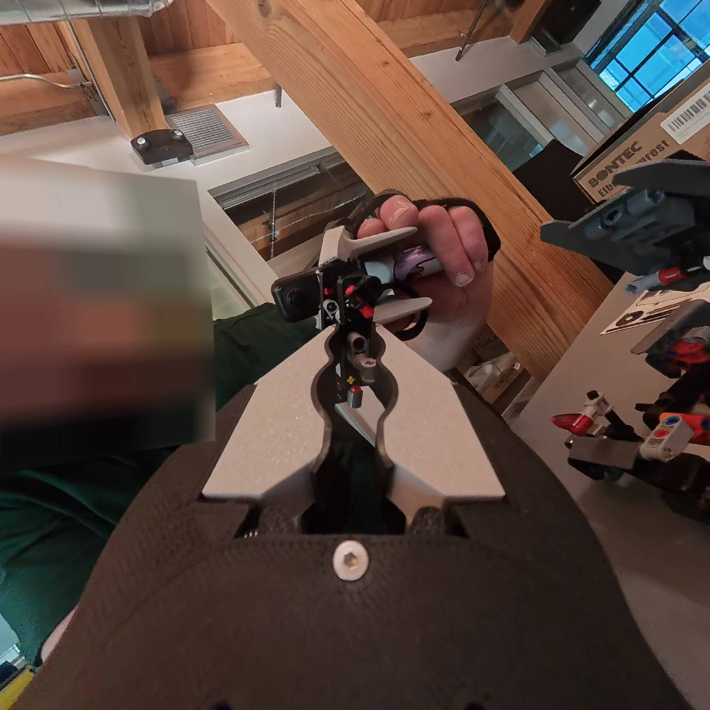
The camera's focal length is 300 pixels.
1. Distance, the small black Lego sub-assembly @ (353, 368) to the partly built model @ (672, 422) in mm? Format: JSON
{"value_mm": 142}
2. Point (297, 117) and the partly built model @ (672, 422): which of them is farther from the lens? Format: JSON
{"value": "point (297, 117)"}
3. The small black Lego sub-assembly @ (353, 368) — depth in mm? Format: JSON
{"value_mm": 140}
